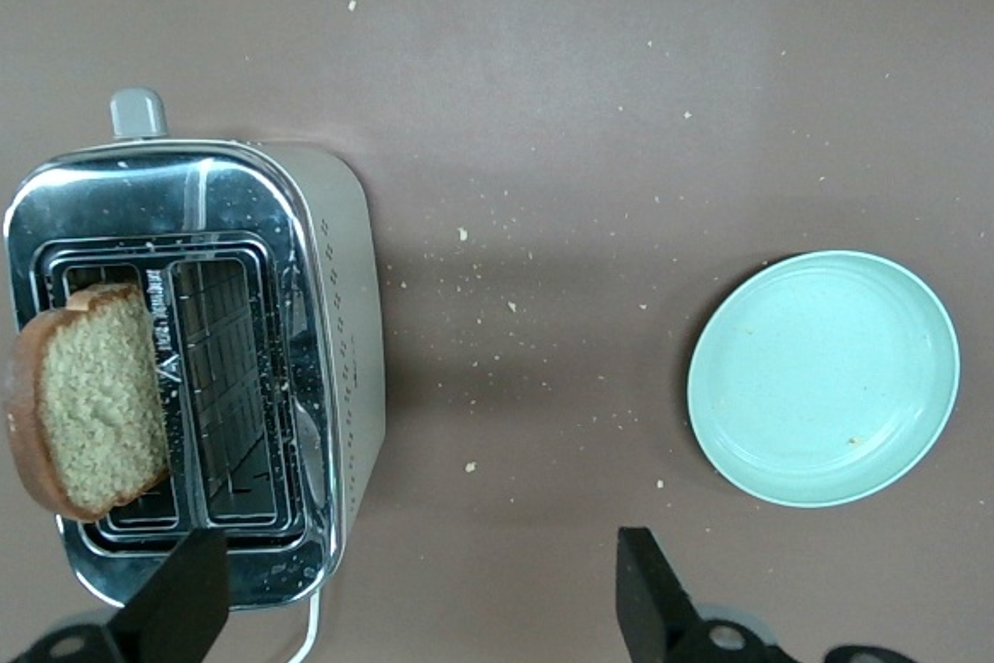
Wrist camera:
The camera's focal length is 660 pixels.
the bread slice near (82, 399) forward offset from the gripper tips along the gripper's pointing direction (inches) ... 5.4
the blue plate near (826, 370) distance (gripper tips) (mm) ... 442
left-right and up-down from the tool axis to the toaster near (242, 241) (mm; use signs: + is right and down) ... -94, -73
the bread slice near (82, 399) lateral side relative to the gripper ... left
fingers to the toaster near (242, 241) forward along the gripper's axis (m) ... 0.151
